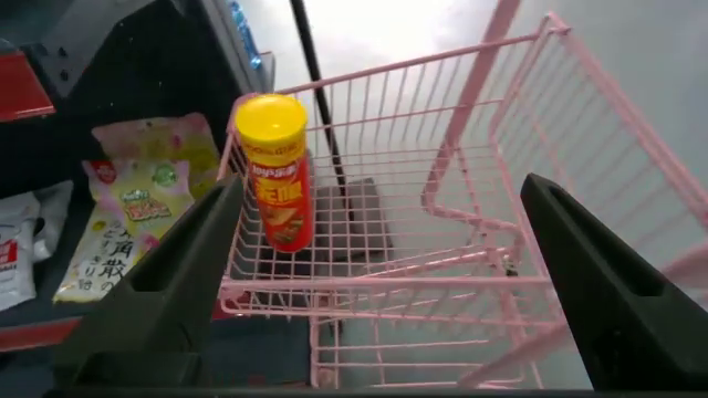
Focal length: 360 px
Query: Counting objects from the left edge of the photo, would the cart @ x=460, y=119 be counted before the can @ x=271, y=115?
Result: No
Query: If the image were wrongly displayed as its mirror image, which way would one look from the can @ x=271, y=115 to find the cart @ x=460, y=119, right or left?
Result: Left
